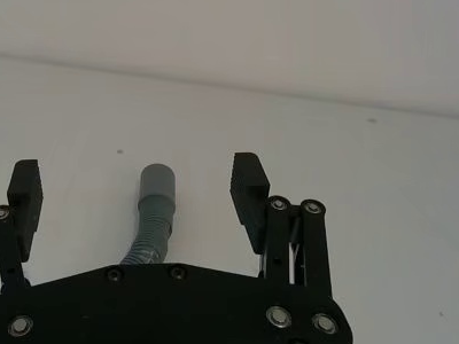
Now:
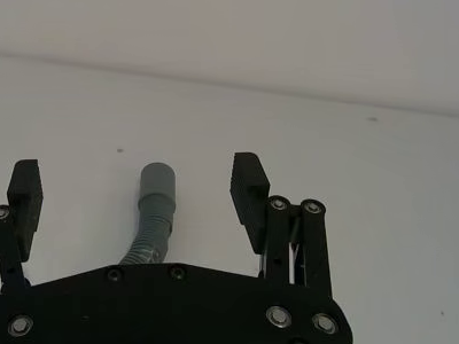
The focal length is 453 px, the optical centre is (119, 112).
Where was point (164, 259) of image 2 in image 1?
[164, 260]
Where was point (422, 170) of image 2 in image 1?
[422, 170]
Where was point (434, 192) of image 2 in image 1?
[433, 192]
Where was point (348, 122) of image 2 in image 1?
[347, 123]
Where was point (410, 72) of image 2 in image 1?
[409, 73]
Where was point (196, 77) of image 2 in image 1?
[196, 78]
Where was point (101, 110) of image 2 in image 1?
[101, 111]
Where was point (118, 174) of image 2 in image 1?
[118, 175]
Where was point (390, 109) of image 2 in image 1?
[389, 110]
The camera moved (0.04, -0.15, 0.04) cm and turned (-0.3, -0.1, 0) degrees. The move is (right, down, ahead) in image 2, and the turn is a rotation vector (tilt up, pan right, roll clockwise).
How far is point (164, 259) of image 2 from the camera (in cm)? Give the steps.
Match in image 1: (164, 260)
Lens distortion: small
With the camera's turn undone = (164, 260) rotated by (0.3, 0.1, 0) degrees = (165, 257)
Shift in y = 257 - 259 = -2 px, too small to triangulate
Estimated depth ≈ 28.7 cm
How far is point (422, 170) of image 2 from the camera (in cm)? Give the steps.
Match in image 1: (422, 170)
Lens distortion: too large to triangulate
Estimated depth ≈ 34.5 cm
